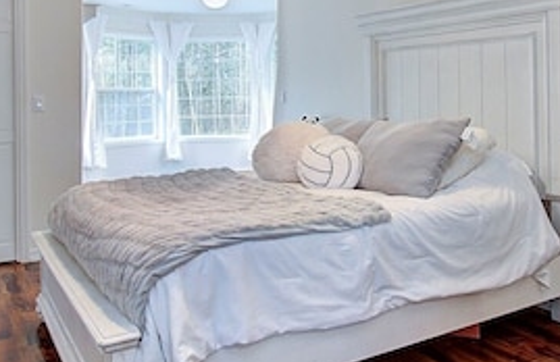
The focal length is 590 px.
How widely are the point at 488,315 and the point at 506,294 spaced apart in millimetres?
142

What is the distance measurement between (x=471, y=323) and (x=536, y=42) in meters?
1.41

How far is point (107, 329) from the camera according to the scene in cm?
190

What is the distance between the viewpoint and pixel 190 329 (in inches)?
74.4

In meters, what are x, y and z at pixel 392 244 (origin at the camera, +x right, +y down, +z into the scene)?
(0.45, 0.24, 2.32)

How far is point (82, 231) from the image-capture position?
8.00 feet

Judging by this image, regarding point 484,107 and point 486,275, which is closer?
point 486,275

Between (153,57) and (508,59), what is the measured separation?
6.20 meters

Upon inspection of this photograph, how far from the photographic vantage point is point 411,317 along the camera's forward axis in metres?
2.43

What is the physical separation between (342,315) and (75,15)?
11.0 feet

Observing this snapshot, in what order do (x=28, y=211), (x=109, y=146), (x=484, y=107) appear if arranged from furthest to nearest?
(x=109, y=146), (x=28, y=211), (x=484, y=107)

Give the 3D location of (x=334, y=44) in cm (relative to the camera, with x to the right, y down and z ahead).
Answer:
(45, -112, 463)

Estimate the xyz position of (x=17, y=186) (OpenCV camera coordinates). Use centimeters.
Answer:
(-184, 1, 445)

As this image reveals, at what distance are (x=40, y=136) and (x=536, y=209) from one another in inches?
136

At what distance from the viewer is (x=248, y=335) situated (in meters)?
2.01

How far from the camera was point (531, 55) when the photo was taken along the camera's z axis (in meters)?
2.82

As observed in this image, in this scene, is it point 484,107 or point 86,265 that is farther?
point 484,107

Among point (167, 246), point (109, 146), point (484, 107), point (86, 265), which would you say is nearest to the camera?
point (167, 246)

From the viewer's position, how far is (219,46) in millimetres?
8461

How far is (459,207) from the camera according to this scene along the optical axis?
251 centimetres

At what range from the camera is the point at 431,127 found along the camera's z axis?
2.86 meters

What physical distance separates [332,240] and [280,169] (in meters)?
1.12
